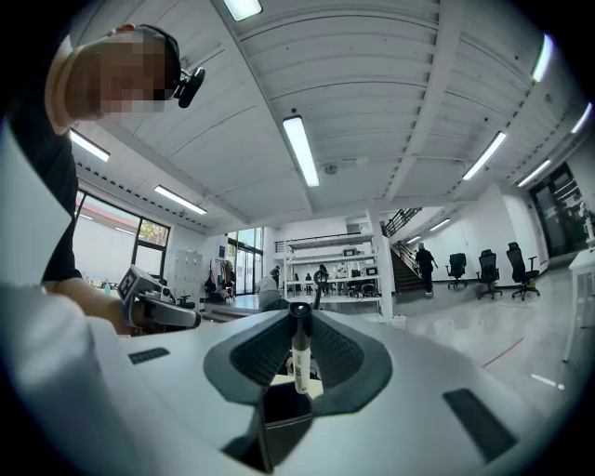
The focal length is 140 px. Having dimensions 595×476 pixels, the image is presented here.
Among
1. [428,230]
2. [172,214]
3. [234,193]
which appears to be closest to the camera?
[234,193]

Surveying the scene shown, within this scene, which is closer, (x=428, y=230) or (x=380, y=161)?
(x=380, y=161)

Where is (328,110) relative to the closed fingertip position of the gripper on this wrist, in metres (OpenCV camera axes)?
(0.348, -1.569, 1.179)

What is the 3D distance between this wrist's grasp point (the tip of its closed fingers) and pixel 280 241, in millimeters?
5154

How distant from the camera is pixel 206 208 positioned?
3.191 meters

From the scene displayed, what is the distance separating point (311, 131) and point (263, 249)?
4.294m

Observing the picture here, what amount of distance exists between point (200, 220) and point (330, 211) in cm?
391.6

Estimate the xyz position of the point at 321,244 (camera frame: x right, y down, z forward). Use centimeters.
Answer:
(48.1, 9.8, 308.3)

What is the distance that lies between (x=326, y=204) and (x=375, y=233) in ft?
4.494

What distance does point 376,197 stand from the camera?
3.146 m

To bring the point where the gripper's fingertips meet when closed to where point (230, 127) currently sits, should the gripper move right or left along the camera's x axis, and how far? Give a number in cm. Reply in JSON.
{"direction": "left", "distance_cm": 87.3}

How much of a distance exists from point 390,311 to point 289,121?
3546 mm

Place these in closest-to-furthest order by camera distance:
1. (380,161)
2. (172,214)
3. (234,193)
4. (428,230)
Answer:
1. (380,161)
2. (234,193)
3. (172,214)
4. (428,230)

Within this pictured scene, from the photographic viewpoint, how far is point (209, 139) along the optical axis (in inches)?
59.30

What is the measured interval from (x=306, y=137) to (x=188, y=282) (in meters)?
4.287

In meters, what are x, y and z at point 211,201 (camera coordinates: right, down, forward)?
(-1.864, -0.815, 2.650)

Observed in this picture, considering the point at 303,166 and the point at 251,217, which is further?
the point at 251,217

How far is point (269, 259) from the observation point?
5152 mm

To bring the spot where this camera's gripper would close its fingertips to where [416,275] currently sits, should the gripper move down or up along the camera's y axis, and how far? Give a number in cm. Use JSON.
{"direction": "down", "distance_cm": 123.6}

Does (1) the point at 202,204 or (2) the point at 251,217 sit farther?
(2) the point at 251,217

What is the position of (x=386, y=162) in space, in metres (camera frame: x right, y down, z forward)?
(1.505, -1.345, 2.036)

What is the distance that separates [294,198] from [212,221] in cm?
276.0

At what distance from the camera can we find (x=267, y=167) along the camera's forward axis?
2.184m

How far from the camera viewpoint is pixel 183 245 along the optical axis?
3495mm

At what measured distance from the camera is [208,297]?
158.89 inches

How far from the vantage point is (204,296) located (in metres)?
3.899

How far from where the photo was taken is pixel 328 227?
516.8 cm
